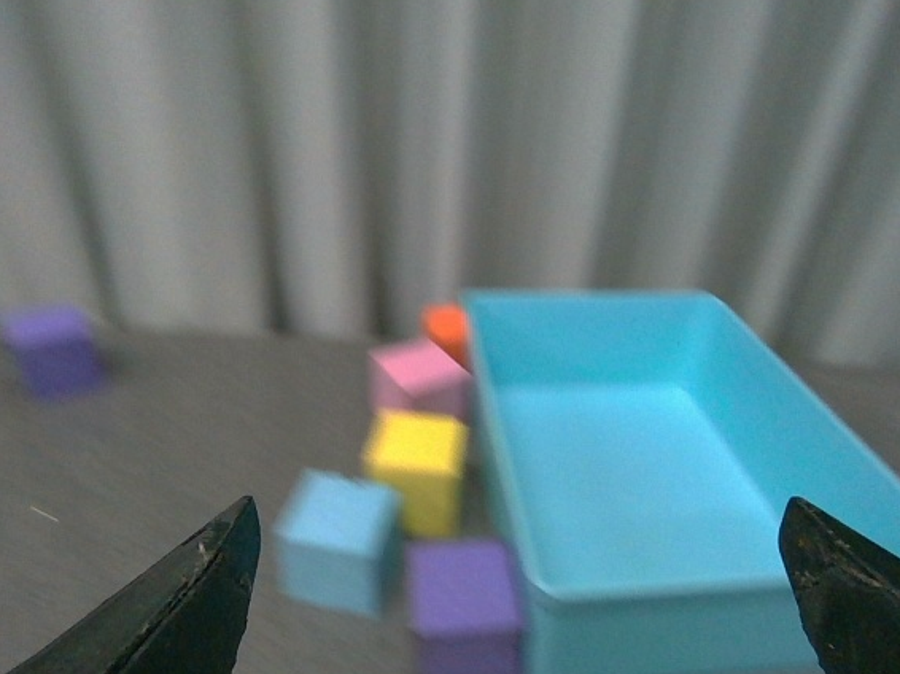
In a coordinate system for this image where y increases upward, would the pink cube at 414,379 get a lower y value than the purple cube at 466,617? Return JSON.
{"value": "no"}
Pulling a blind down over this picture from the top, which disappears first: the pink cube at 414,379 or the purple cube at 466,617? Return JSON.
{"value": "the pink cube"}
